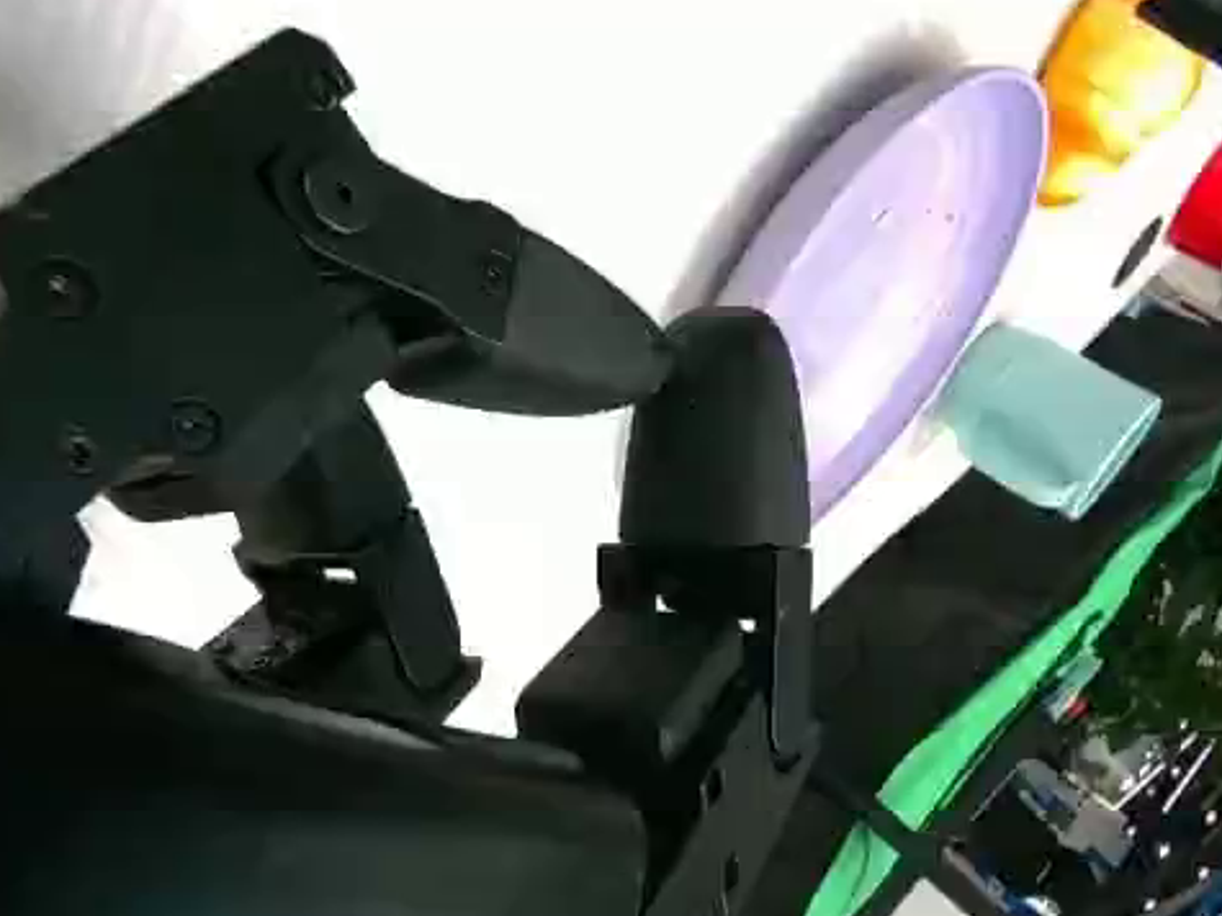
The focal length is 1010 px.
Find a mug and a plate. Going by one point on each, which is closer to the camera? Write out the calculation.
Mug: at (1050, 415), depth ≈ 52.1 cm
Plate: at (899, 256), depth ≈ 38.7 cm
Comparison: 38.7 < 52.1
Answer: plate
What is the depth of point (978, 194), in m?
0.387
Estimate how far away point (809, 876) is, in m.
0.933
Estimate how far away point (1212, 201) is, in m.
0.724
